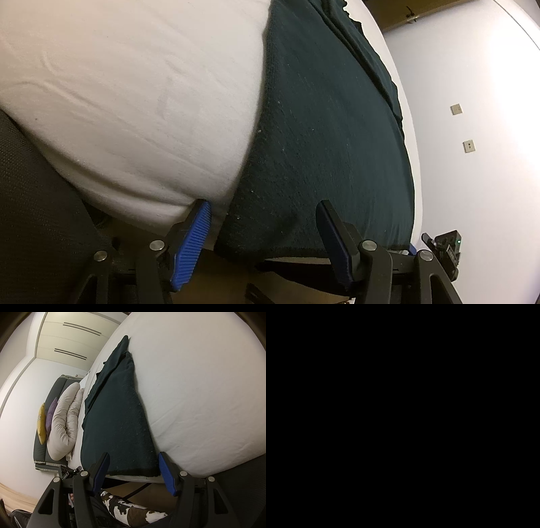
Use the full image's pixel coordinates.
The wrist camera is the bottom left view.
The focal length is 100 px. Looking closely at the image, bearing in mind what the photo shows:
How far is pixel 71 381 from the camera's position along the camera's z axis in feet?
5.792

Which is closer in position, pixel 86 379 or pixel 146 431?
pixel 146 431

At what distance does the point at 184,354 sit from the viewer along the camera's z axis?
9.1 cm

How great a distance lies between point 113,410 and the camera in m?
0.210

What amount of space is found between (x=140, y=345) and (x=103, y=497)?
561 mm

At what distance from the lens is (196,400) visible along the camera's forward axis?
7.8 cm

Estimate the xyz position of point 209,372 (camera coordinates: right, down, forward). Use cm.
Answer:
(7.5, -5.3, 6.7)

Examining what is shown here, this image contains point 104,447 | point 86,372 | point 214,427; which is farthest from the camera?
point 86,372

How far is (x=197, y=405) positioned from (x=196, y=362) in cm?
5.2

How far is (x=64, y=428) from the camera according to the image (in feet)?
2.634

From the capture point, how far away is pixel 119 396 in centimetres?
20.2

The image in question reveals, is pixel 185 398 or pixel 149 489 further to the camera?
pixel 149 489

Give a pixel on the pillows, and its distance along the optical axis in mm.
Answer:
[65, 420], 859 mm

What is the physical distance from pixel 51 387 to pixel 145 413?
2.614 m

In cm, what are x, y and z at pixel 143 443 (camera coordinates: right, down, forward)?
(1.2, 2.1, 12.0)

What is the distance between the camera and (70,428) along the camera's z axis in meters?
0.838

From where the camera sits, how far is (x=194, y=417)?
0.258 feet

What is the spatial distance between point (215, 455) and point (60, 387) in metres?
2.311
